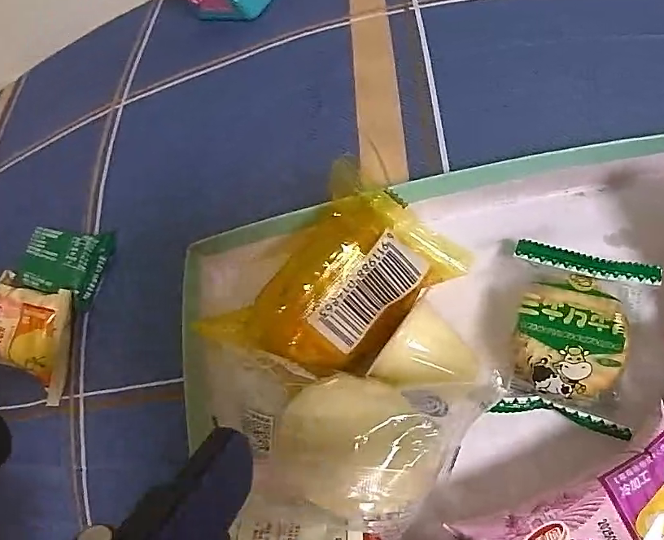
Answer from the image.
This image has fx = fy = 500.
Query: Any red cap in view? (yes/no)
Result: No.
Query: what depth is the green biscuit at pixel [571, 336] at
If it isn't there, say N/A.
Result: 179 millimeters.
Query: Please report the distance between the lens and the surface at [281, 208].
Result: 272 millimeters.
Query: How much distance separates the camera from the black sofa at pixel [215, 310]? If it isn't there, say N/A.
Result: N/A
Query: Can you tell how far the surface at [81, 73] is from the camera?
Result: 417 millimeters.
